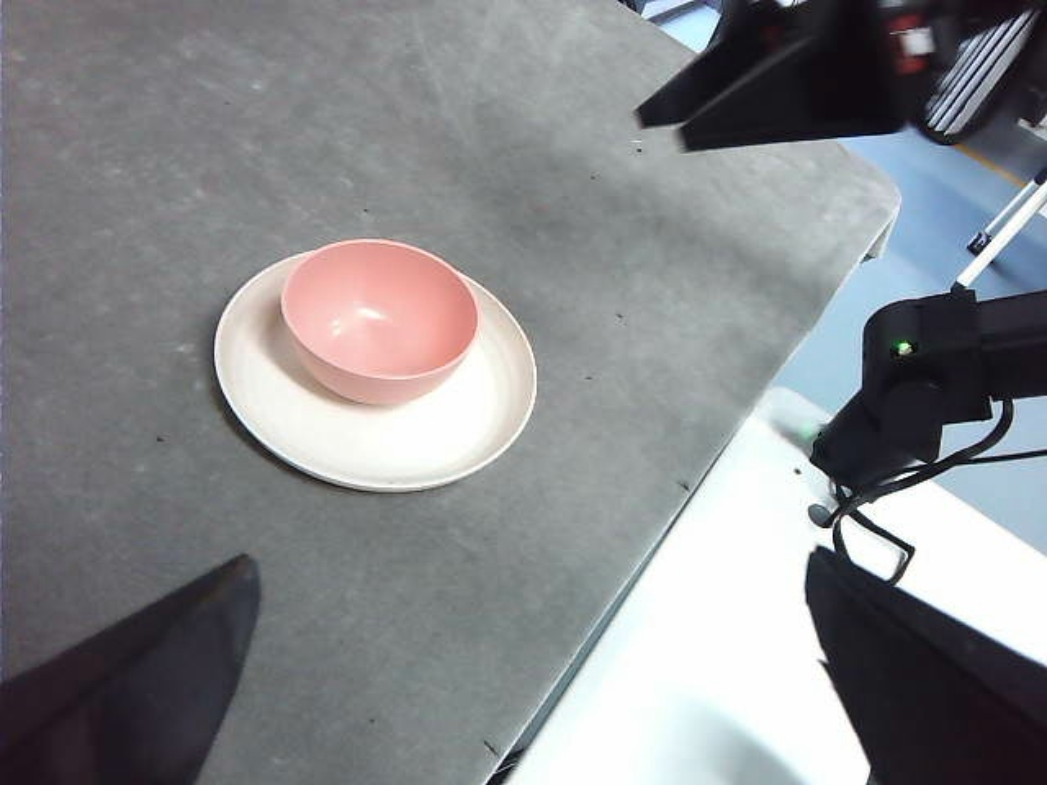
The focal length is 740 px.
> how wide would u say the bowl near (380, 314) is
0.118m
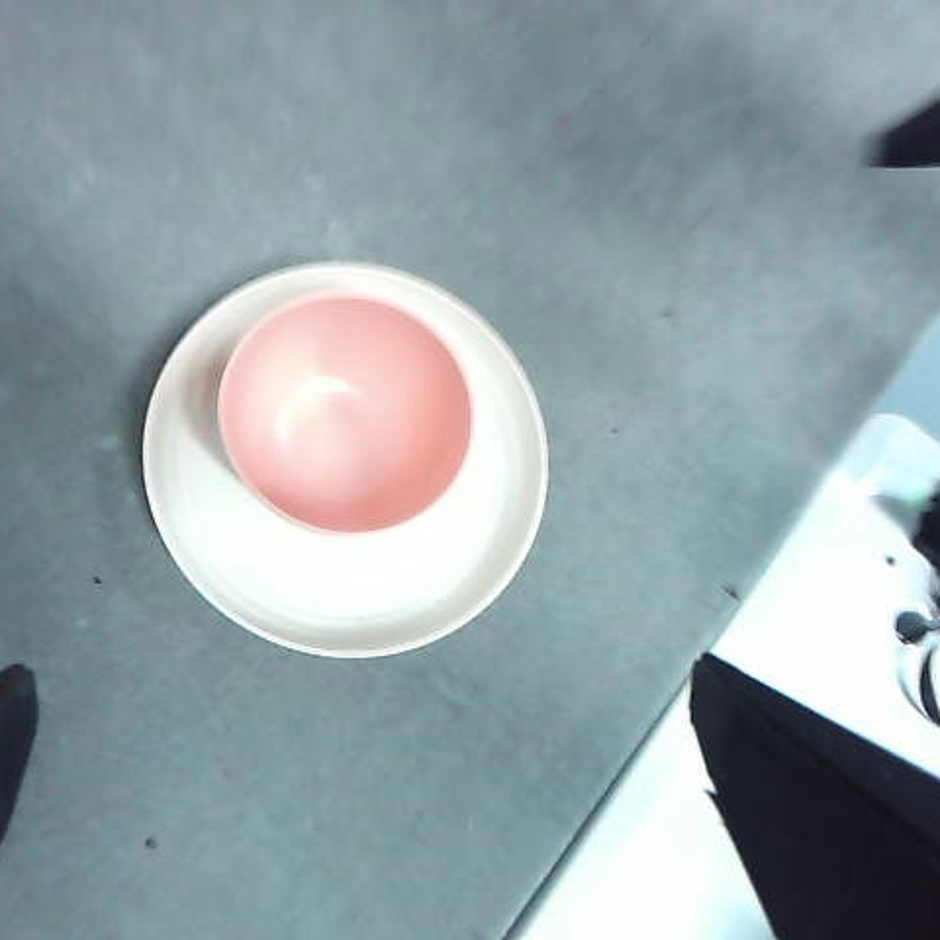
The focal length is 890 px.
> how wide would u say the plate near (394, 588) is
0.201m
